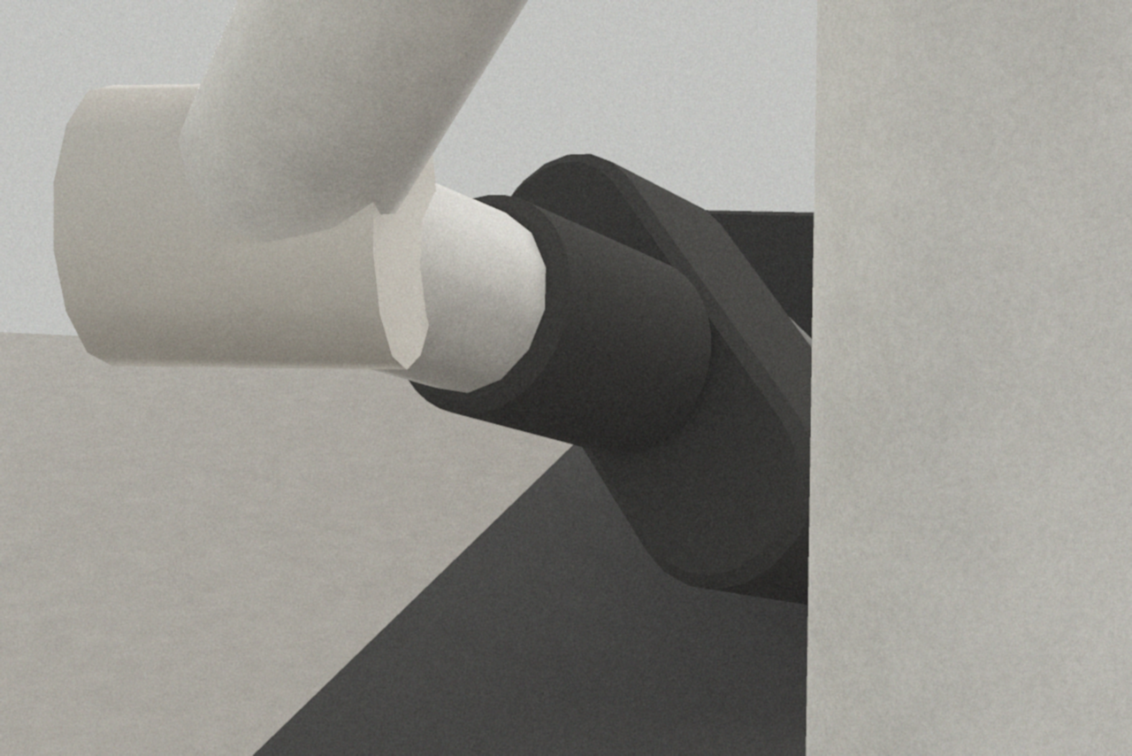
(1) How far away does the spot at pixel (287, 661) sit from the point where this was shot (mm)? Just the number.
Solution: 2927
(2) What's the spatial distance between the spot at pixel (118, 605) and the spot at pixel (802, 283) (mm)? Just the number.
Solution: 2201
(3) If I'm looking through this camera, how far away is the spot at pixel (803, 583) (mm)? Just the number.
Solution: 447
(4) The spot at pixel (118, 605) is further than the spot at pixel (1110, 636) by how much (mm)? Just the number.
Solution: 3023
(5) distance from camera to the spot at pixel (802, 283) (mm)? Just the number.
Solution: 1323
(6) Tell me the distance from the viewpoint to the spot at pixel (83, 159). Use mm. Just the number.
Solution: 324
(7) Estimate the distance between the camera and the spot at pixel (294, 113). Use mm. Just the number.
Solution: 293
